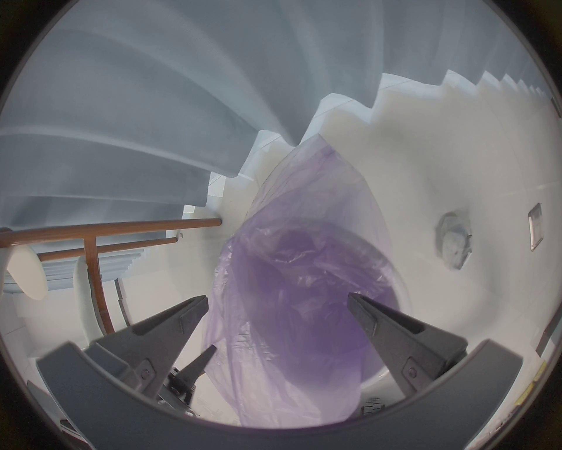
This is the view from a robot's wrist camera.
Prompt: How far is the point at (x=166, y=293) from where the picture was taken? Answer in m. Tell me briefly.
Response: The camera is separated from the point at (x=166, y=293) by 0.758m.

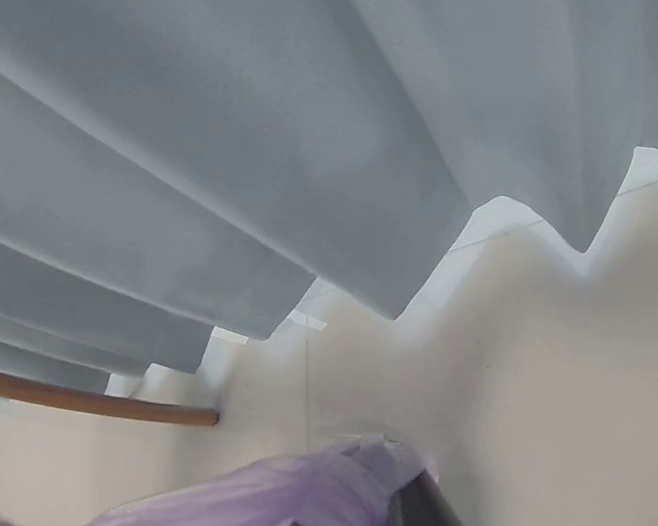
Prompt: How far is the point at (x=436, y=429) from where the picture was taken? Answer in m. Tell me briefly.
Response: The camera is separated from the point at (x=436, y=429) by 0.353m.

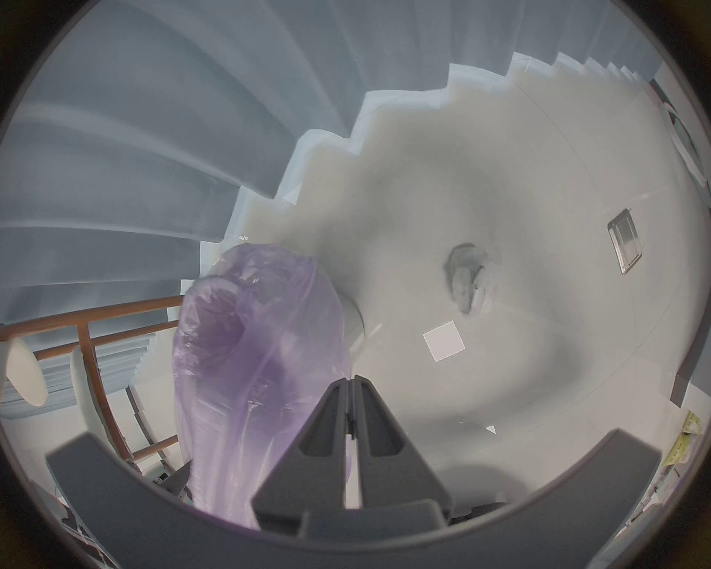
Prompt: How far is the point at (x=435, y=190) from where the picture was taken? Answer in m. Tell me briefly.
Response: The camera is separated from the point at (x=435, y=190) by 0.315m.

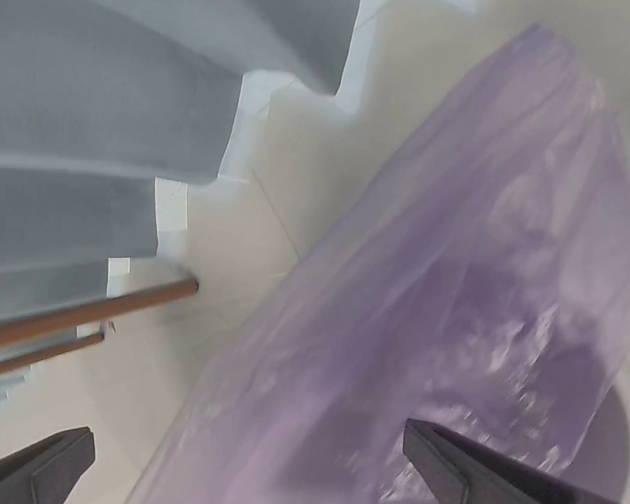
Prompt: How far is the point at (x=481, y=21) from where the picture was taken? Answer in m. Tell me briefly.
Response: The camera is separated from the point at (x=481, y=21) by 0.331m.

